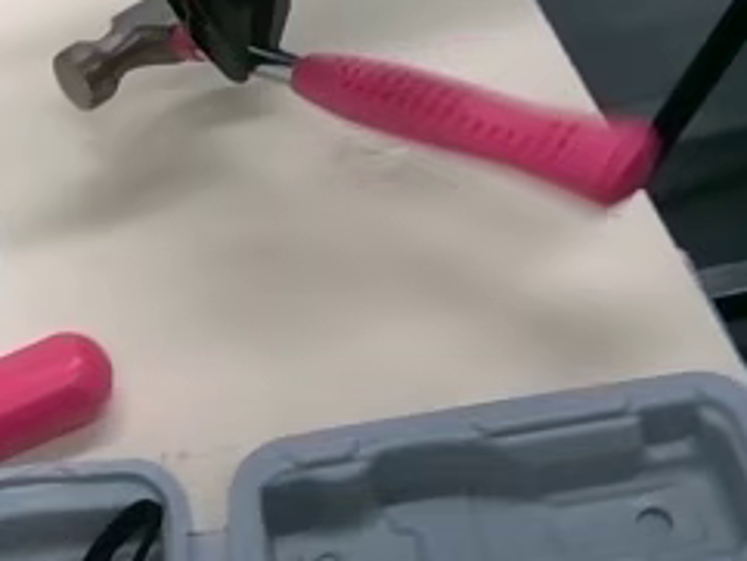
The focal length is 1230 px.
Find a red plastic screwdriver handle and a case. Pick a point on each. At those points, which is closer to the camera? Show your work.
Red plastic screwdriver handle: pixel (596, 156), depth ≈ 29.0 cm
Case: pixel (491, 559), depth ≈ 25.1 cm
Comparison: 25.1 < 29.0
Closer: case
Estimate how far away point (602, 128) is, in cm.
29.4
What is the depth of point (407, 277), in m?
0.32
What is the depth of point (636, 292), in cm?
30.5
